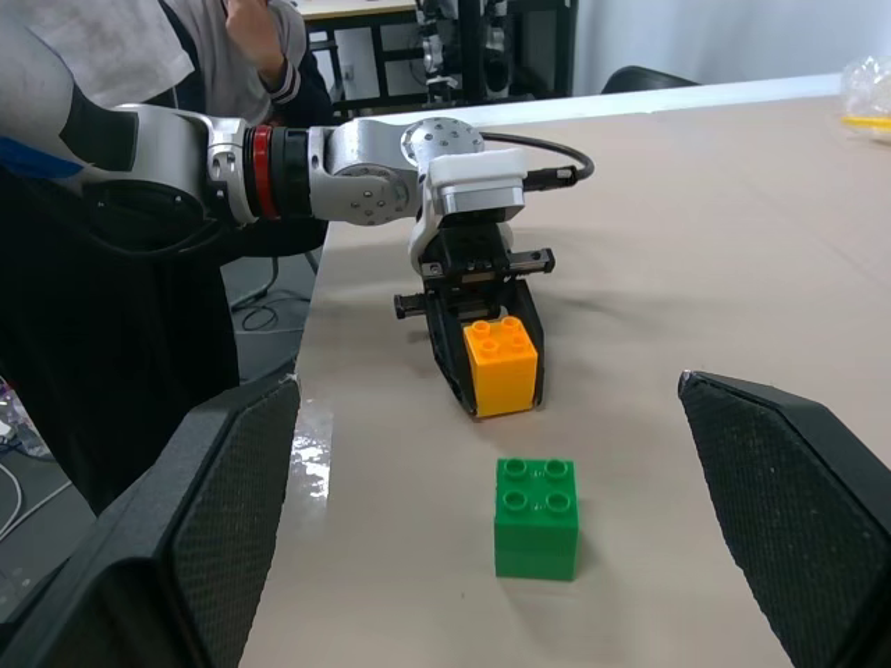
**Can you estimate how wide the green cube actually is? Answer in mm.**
30

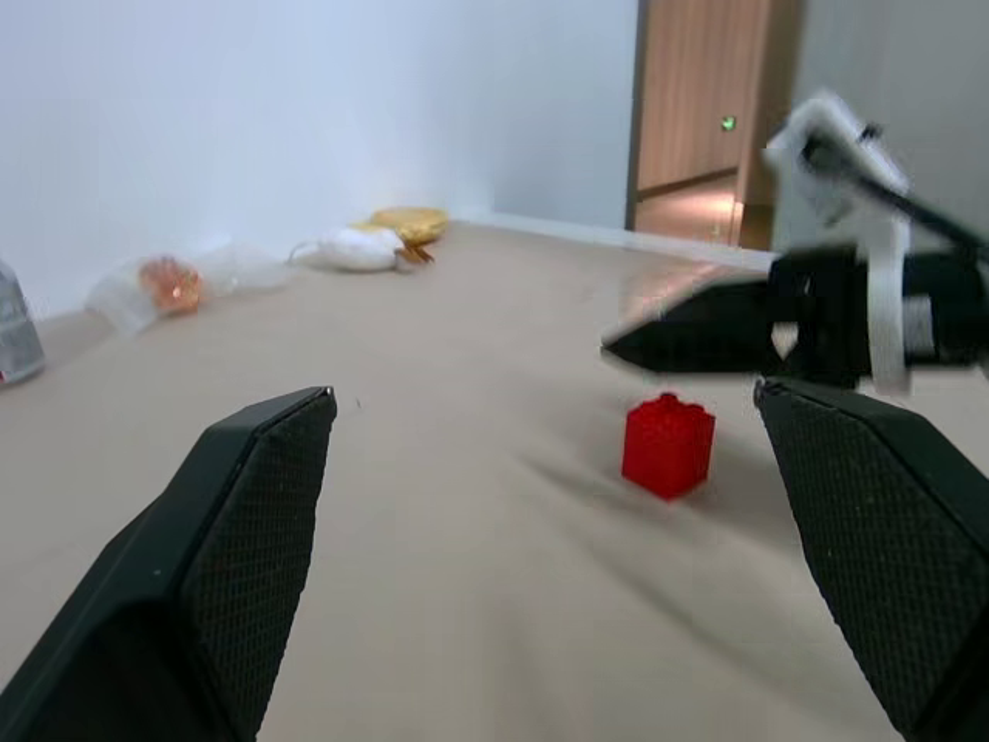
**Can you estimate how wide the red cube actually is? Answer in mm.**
41

